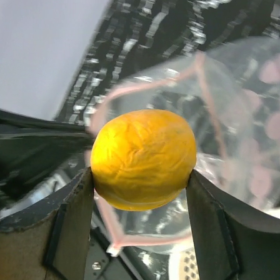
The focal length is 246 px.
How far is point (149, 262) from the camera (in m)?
0.427
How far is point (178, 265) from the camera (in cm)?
30.3
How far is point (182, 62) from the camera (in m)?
0.408
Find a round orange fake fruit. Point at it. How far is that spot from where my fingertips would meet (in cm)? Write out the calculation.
Where the fingertips would meet: pixel (142, 173), depth ≈ 14.9 cm
Round orange fake fruit: pixel (144, 158), depth ≈ 12.6 cm
Ahead = object depth - fingertip depth = 12.6 - 14.9 = -2.3 cm
Right of the fingertips ≈ 0.1 cm
Down from the fingertips ≈ -1.1 cm
Distance = √(ahead² + right² + down²) = √((-2.3)² + 0.1² + (-1.1)²) = 2.6 cm
